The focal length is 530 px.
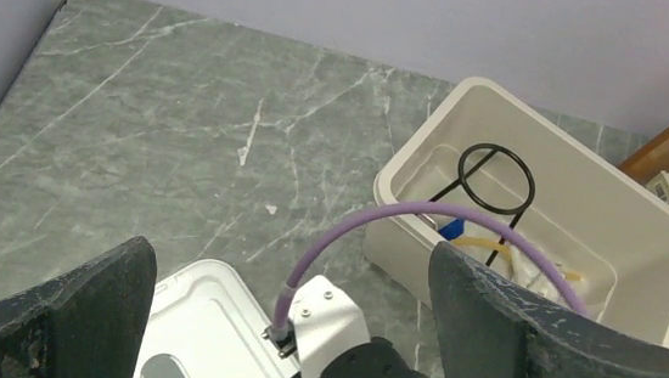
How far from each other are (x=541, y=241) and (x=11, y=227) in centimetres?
59.0

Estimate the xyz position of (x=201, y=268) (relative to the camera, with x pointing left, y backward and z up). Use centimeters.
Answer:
(13.9, -53.9, -8.2)

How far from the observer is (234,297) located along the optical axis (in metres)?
0.533

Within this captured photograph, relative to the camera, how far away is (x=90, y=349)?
10.3 cm

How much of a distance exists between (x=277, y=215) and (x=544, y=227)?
0.318 m

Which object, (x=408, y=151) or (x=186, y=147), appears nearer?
(x=408, y=151)

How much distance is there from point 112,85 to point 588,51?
1.986 ft

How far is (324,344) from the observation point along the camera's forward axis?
336 mm

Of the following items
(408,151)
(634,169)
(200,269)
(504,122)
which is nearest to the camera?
(408,151)

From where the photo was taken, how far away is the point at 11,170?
1.773ft

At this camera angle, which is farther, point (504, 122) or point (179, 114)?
point (179, 114)

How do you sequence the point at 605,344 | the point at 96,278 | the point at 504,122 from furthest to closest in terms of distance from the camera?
the point at 504,122 → the point at 96,278 → the point at 605,344

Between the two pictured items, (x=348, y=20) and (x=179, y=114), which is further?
(x=348, y=20)

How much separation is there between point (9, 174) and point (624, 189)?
2.109ft

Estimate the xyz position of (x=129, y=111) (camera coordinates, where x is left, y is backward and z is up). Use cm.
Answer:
(24.4, -61.1, 9.2)

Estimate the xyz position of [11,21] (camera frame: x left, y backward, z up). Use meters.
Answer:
(0.386, -0.605, 0.200)

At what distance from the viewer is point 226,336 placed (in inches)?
20.15

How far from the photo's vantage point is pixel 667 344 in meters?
0.460

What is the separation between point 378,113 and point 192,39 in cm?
26.7

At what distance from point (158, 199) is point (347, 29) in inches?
13.50

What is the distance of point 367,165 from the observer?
0.656m

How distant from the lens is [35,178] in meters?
0.543

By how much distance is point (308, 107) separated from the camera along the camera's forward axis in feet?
2.227
